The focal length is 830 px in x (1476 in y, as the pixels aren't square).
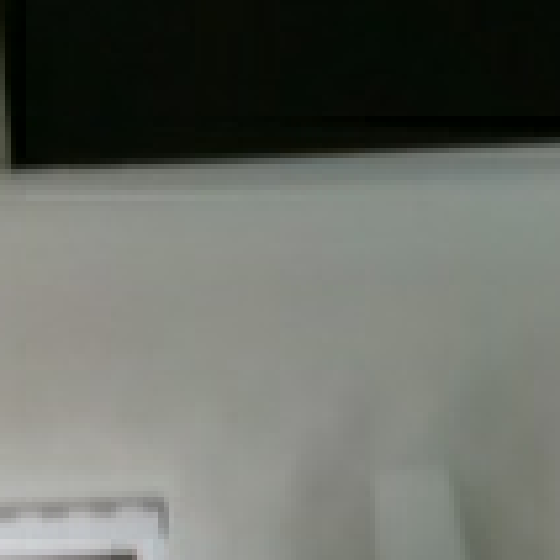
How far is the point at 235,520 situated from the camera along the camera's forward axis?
8.1cm

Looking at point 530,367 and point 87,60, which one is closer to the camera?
point 530,367

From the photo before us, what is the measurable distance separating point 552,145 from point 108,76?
0.072 meters

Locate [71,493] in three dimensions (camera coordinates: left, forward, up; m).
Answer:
(0.020, 0.082, -0.011)

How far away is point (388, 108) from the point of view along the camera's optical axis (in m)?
0.133

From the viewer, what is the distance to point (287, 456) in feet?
0.261

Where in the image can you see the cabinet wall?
(409, 303)

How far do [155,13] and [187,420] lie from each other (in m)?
0.064

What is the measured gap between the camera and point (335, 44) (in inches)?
5.20

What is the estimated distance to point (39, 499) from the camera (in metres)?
0.082

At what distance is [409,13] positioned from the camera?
0.427 feet

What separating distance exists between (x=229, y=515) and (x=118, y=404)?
12 mm

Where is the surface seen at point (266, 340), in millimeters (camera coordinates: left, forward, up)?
(1, 78, -3)

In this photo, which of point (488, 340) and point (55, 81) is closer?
point (488, 340)

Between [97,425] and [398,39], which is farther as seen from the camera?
[398,39]

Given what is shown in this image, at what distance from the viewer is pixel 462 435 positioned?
0.078 m

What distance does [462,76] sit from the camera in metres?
0.131
